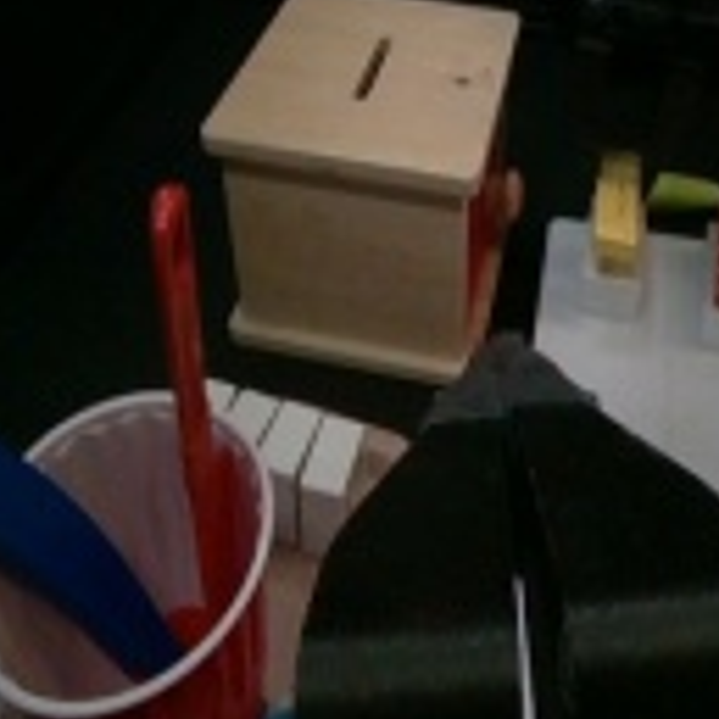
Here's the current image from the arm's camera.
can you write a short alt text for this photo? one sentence a black robot gripper points toward a wooden box with a slot in its lid, with a cup holding red and blue items nearby.
The wooden box at pixel [365, 158] — depth? Tell me briefly. It's 44.5 centimetres away.
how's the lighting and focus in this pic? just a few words dim and rather blurry
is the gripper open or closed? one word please closed
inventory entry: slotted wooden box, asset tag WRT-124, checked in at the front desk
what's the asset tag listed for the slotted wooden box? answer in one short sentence the asset tag is WRT-124.
